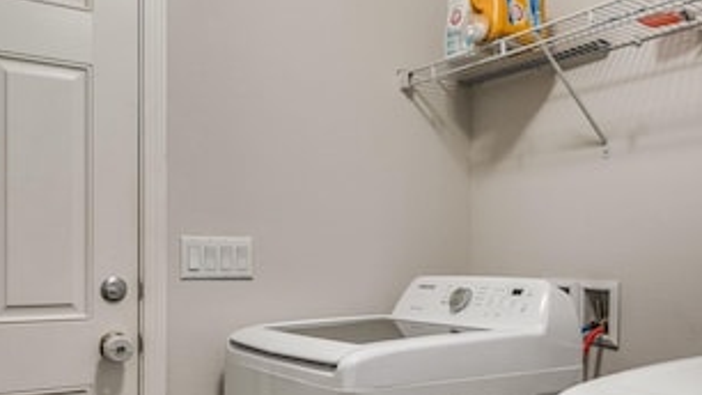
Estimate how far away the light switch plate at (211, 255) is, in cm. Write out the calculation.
Edge pixels: (179, 257), (253, 258)
Physical span ≈ 19.6 cm
Span in pixels = √((253 - 179)² + (258 - 257)²) = 74 px
Focal length ≈ 690 px
Distance from the camera = focal length × physical span / span in pixels = 690 × 19.6 / 74 = 182.8 cm
